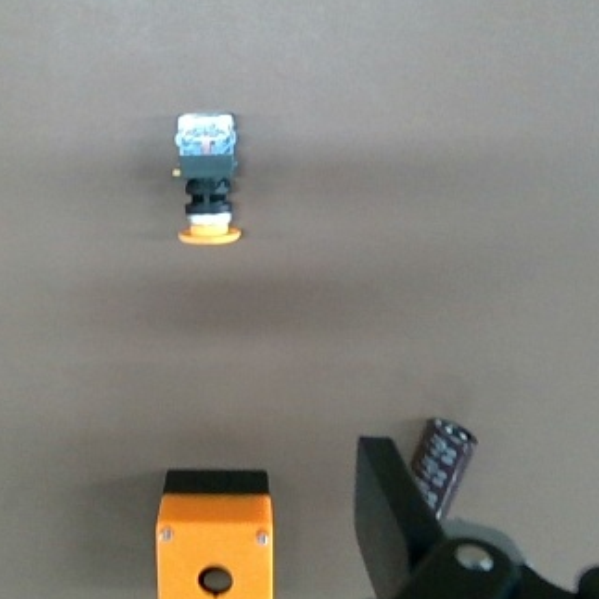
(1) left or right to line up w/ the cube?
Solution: right
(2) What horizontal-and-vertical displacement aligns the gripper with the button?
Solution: right by 1.8 centimetres; up by 3.6 centimetres
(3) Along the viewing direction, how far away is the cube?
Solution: 43.9 centimetres
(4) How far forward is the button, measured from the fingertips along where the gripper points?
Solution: 27.9 centimetres
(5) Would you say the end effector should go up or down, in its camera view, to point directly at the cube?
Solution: down
